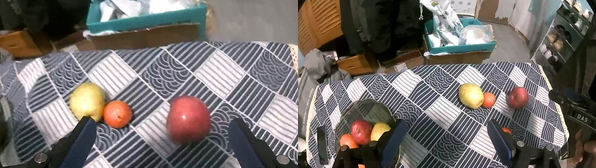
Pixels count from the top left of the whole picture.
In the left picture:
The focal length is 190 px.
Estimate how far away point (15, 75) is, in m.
0.372
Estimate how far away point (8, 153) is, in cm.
25.4
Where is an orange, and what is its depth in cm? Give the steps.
Pixel: (118, 114)
Endpoints: (103, 114), (132, 114)
Size in the image = 132 - 103 = 29 px
Physical size ~ 4.6 cm
Distance = focal length * physical size / size in the image = 190 * 4.6 / 29 = 30.1 cm
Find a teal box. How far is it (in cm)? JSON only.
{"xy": [145, 19], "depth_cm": 50.2}
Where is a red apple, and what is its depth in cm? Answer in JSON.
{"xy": [188, 119], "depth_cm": 24.1}
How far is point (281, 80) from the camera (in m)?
0.310
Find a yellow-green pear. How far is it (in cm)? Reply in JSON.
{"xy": [87, 100], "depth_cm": 27.4}
